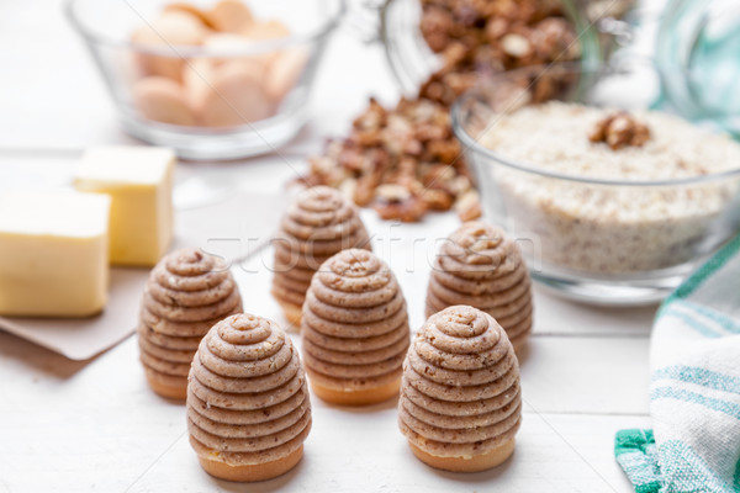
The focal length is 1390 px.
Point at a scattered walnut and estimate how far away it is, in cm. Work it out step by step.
Location: (620, 131)
Endpoints: (592, 131), (649, 131)
Size in the image = 649 - 592 = 57 px
Actual size: about 2.2 cm
Depth = focal length * actual size / size in the image = 1390 * 2.2 / 57 = 53.6 cm
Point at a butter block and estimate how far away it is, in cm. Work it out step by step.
Location: (133, 199)
Endpoints: (117, 147), (152, 265)
Size in the image = sqrt((152 - 117)^2 + (265 - 147)^2) = 123 px
Actual size: about 4.7 cm
Depth = focal length * actual size / size in the image = 1390 * 4.7 / 123 = 53.1 cm
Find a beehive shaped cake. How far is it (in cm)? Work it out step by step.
Location: (460, 392)
Endpoints: (460, 306), (461, 471)
Size in the image = sqrt((461 - 460)^2 + (471 - 306)^2) = 165 px
Actual size: about 5.1 cm
Depth = focal length * actual size / size in the image = 1390 * 5.1 / 165 = 43.0 cm
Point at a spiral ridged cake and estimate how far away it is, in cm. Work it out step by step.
Location: (247, 401)
Endpoints: (244, 314), (250, 480)
Size in the image = sqrt((250 - 244)^2 + (480 - 314)^2) = 166 px
Actual size: about 5.0 cm
Depth = focal length * actual size / size in the image = 1390 * 5.0 / 166 = 41.9 cm
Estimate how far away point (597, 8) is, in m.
0.636
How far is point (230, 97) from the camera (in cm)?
60.3
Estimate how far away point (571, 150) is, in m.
0.537
